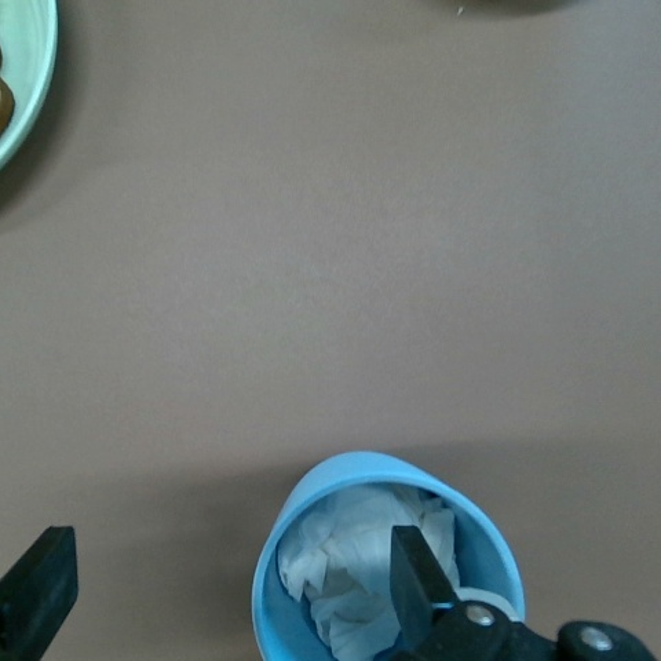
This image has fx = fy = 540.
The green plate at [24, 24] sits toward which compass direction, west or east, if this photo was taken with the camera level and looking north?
West
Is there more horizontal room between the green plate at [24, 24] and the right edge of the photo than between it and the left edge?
Yes
